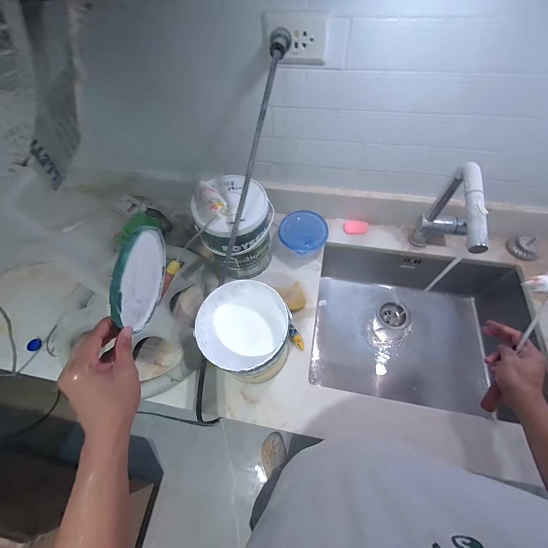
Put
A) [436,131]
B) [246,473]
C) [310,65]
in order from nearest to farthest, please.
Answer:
1. [310,65]
2. [436,131]
3. [246,473]

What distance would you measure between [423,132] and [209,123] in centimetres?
50.9

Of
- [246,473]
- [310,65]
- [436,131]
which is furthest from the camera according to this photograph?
[246,473]

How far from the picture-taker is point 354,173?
2.333ft

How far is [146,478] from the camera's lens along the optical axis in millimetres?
1177

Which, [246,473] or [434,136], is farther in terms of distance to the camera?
[246,473]

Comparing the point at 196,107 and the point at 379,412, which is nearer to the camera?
the point at 379,412

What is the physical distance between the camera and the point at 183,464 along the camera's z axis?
47.76 inches

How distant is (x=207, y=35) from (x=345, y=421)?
819 mm

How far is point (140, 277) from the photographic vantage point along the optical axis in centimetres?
40.9

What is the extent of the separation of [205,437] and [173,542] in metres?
0.380

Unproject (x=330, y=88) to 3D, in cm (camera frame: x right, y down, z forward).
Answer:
(11.8, -38.7, 54.9)

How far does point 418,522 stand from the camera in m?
0.240

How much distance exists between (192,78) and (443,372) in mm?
1017

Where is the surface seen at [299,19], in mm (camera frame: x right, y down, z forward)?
(44, -436, 451)

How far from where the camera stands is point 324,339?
87.3cm

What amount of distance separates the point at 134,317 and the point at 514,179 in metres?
1.184

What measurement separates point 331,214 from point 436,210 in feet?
1.392

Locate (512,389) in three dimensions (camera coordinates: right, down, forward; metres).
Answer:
(0.414, 0.201, 0.456)

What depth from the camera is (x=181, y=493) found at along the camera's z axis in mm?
1167

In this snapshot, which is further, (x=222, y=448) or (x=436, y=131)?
(x=222, y=448)

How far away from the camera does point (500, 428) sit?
0.540m

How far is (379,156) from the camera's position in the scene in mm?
655
